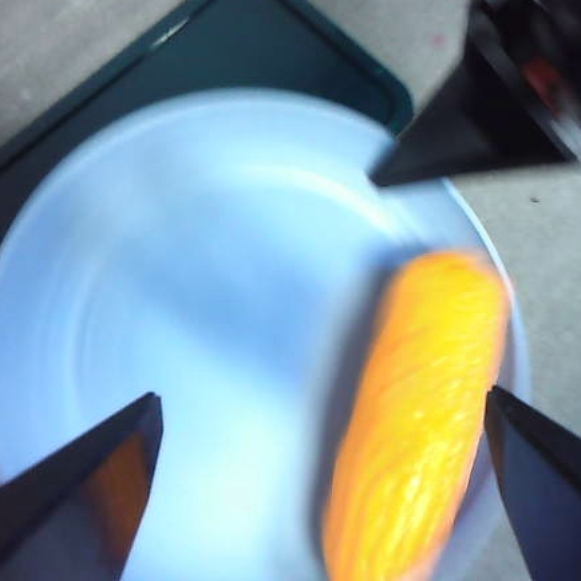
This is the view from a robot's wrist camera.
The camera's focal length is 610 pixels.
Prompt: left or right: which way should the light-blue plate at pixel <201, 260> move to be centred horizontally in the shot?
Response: right

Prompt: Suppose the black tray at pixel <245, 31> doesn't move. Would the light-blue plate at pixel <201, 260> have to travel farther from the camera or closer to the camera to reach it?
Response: farther

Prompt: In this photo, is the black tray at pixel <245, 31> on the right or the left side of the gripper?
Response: left

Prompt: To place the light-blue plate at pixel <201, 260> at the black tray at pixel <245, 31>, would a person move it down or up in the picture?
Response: up

